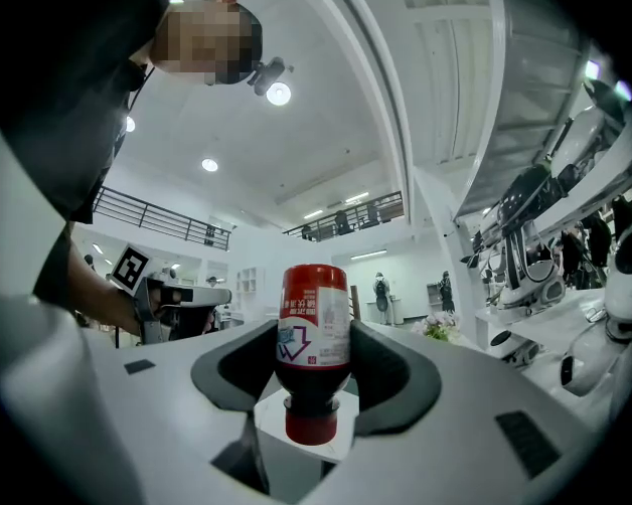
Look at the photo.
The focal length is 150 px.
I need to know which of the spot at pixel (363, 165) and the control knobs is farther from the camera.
This photo doesn't show any control knobs.

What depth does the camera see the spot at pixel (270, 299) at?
approx. 347 cm

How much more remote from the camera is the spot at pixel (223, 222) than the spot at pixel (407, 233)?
approx. 203 cm

